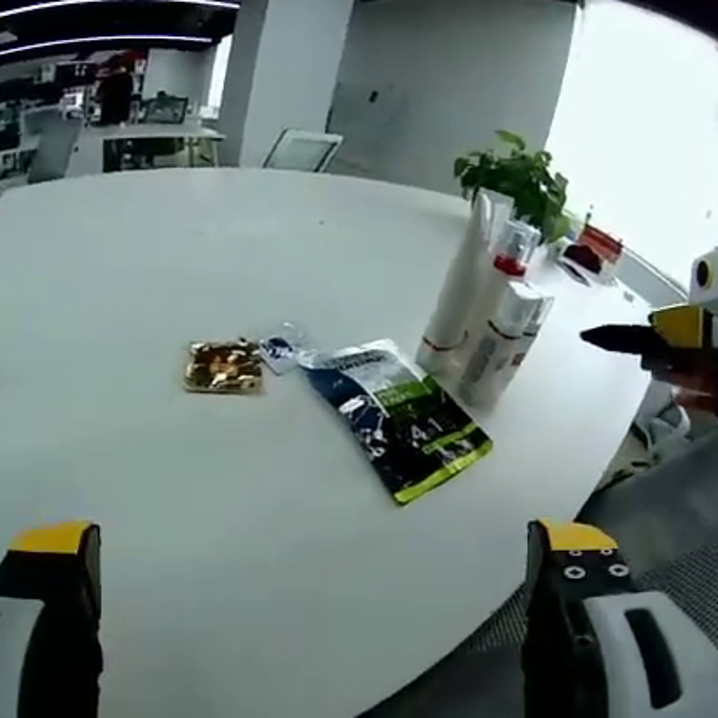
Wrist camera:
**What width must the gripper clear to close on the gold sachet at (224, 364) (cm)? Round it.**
~7 cm

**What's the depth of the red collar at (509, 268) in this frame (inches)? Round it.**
~12 in

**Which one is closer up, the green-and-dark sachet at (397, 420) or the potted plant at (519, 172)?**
the green-and-dark sachet

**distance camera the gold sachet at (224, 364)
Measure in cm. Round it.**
~32 cm

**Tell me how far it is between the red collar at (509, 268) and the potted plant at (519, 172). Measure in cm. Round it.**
~77 cm

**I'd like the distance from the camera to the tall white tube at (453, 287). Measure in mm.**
~307 mm

